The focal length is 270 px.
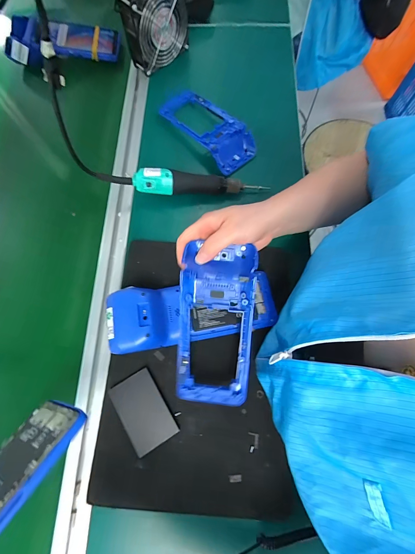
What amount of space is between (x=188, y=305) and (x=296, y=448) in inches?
6.58

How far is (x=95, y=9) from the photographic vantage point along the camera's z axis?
650mm

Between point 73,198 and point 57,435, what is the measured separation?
3.199ft

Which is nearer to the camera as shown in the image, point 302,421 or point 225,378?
point 302,421

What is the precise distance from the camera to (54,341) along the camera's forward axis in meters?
0.758

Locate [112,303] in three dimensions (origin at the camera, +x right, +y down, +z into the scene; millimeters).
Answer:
(-124, 34, 346)

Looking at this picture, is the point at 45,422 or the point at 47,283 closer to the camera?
the point at 45,422

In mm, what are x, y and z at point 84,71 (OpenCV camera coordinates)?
(-277, -463, 597)

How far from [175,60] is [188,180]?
29.8 centimetres

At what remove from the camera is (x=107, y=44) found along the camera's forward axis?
53.7 centimetres

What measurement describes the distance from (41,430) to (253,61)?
2.692ft

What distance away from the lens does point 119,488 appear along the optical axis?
0.324 meters

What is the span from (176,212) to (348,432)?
1.216 ft

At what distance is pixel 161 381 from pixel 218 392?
0.275 feet

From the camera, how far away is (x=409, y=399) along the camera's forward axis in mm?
184

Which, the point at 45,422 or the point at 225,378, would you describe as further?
the point at 225,378

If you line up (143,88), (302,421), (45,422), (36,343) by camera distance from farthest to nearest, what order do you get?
(36,343) > (143,88) > (45,422) > (302,421)

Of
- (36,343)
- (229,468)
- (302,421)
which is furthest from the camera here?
(36,343)

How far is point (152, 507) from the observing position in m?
0.320

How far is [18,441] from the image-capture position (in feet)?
0.826

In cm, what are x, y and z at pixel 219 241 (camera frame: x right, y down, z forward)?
(1.3, -3.9, 29.7)

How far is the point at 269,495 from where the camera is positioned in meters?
0.318

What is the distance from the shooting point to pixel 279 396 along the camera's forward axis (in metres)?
0.262
